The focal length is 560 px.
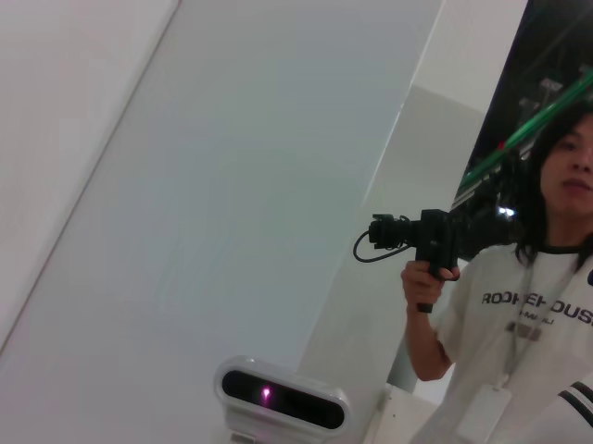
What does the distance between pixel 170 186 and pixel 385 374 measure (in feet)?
3.660

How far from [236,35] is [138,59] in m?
0.154

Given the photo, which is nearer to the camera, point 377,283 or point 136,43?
point 136,43

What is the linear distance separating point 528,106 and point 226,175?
13.115ft

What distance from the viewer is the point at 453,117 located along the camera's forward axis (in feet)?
6.146

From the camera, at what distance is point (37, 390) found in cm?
77.0

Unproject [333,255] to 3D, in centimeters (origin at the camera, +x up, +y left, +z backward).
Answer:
(-4.6, -6.2, -82.4)

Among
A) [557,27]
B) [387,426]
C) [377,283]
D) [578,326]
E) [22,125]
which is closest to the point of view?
[22,125]

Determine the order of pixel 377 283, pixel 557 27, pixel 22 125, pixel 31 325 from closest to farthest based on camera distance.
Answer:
pixel 22 125 < pixel 31 325 < pixel 377 283 < pixel 557 27

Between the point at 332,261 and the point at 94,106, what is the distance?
1.287 feet

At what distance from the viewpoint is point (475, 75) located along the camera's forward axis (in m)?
1.904

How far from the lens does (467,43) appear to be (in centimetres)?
192.6

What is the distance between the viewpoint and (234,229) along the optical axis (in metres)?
0.822

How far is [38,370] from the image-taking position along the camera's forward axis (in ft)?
2.540

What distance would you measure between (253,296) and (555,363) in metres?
0.575

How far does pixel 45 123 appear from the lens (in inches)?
26.51

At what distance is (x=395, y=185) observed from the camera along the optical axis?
1828 mm

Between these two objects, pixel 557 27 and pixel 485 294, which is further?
pixel 557 27

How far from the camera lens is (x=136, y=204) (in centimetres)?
82.1

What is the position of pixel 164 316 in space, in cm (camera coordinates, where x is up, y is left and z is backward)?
(-13.0, 17.7, -79.5)

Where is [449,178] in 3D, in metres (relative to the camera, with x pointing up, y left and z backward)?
(0.147, -0.516, -1.835)

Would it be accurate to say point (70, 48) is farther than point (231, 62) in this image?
No

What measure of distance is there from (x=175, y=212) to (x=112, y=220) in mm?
90
